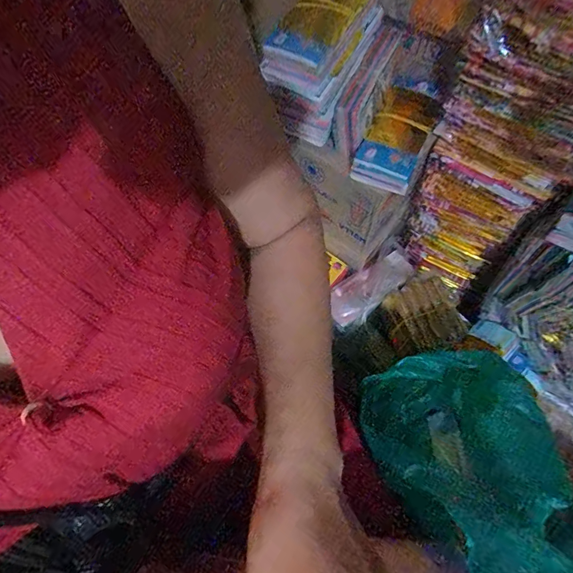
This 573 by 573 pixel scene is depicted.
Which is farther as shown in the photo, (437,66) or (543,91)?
(437,66)

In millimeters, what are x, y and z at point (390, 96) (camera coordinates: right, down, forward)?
(126, -231, 471)

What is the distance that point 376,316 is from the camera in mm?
571

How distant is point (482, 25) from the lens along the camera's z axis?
1.200 feet

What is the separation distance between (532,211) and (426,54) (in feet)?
0.738

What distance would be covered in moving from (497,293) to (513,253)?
0.074 metres

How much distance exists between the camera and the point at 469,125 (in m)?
0.443

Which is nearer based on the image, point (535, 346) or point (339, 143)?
point (339, 143)

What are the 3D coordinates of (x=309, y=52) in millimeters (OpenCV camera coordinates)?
(21, -221, 366)

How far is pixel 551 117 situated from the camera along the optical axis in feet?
1.279

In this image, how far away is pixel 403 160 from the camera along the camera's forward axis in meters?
0.429

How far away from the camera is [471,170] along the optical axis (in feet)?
1.537

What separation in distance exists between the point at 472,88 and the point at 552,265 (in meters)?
0.231

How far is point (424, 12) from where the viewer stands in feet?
1.411

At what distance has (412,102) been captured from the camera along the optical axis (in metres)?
0.476

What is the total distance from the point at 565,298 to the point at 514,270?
2.81 inches

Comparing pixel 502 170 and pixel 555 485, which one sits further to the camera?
pixel 502 170

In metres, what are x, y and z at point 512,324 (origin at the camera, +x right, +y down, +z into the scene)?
(0.340, 0.057, 0.584)

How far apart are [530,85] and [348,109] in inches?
6.90

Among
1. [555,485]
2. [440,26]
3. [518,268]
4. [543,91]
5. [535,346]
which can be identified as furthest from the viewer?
[535,346]

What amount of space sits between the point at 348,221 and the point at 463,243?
0.642 feet

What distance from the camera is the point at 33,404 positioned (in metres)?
0.155

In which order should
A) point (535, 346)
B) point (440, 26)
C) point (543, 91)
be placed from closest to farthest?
1. point (543, 91)
2. point (440, 26)
3. point (535, 346)
